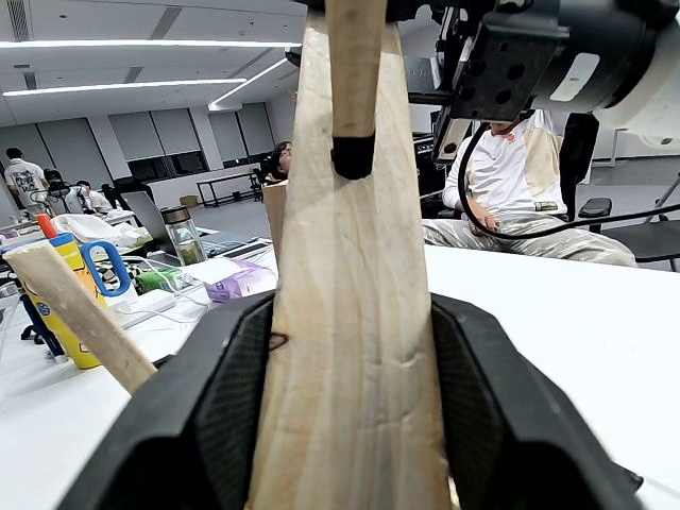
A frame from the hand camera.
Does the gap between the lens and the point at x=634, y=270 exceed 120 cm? No
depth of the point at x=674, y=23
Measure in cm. 12.6 cm or so.
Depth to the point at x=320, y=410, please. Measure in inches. Maybe 2.8 in.
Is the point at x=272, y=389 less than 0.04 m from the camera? No
